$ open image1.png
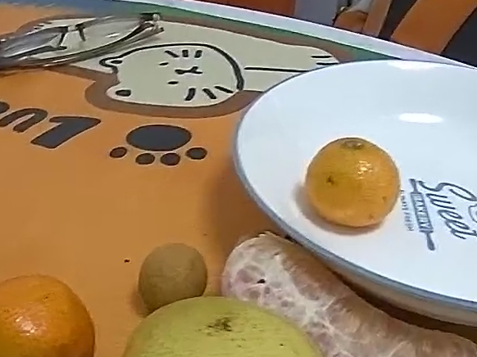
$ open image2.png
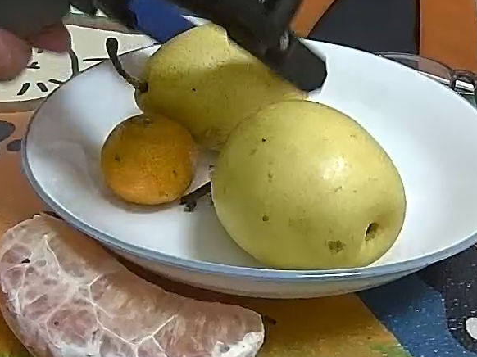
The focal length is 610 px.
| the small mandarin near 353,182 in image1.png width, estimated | 4.0 cm |
